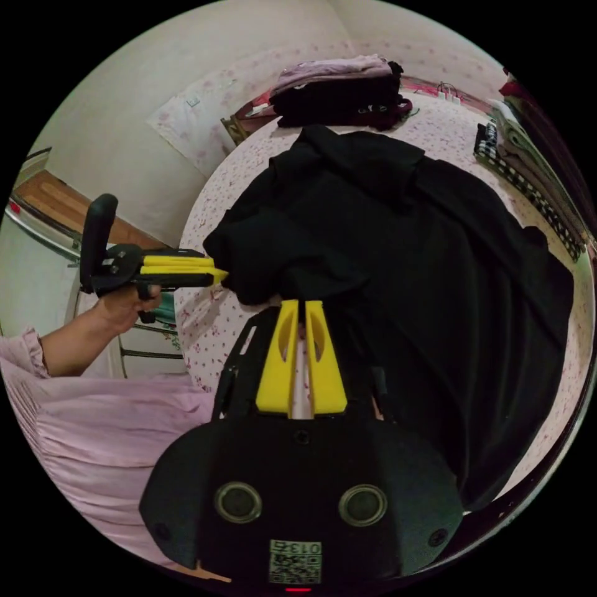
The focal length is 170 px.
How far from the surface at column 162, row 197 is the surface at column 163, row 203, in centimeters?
7.4 cm
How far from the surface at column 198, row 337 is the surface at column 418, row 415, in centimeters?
41.8 cm
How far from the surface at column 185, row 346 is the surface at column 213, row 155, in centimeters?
233.6 cm
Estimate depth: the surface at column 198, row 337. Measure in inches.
13.1 in
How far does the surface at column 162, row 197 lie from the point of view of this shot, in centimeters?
146.1 cm
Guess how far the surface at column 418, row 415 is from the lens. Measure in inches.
6.9 in
